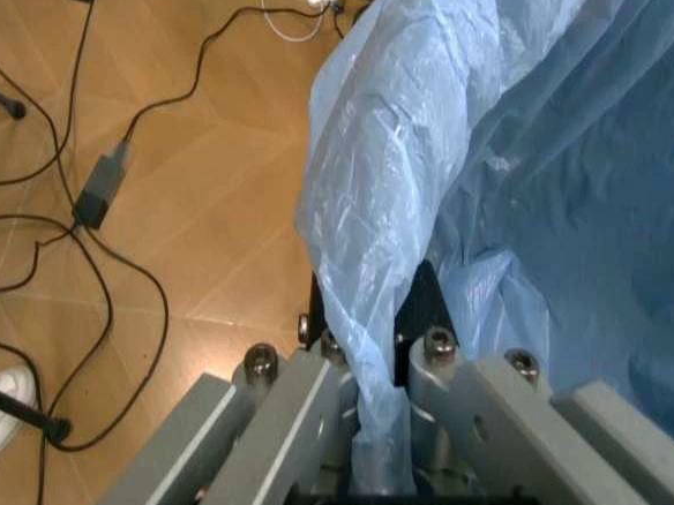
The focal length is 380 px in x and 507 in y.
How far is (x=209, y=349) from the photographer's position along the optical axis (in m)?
0.807

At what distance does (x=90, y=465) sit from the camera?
0.707m

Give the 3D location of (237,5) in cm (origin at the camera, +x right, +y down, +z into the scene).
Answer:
(-29.6, -55.0, 109.3)

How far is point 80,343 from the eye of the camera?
76.4 centimetres

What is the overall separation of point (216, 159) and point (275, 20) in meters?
0.397

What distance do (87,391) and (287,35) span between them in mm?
852

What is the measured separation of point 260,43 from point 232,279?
54.0cm

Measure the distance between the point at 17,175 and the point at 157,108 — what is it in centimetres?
32.3

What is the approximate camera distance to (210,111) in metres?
0.975

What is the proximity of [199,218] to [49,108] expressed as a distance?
426 millimetres

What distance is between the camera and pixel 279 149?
38.46 inches

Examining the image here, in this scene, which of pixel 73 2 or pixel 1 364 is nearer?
pixel 1 364

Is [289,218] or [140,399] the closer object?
[140,399]

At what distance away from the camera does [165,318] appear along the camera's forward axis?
0.809 meters

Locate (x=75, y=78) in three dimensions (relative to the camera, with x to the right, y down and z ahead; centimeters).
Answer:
(-66.4, -33.1, 93.4)

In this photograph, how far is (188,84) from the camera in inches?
38.82

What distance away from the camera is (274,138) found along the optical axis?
0.983 m

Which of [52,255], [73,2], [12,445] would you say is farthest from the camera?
[73,2]

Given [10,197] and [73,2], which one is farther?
[73,2]

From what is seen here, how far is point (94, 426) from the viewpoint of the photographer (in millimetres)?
727

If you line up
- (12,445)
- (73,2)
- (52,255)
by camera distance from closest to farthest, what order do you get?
1. (12,445)
2. (52,255)
3. (73,2)

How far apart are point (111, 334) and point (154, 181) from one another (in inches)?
11.17

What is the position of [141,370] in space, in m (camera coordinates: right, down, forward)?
(-0.406, 0.184, 0.771)
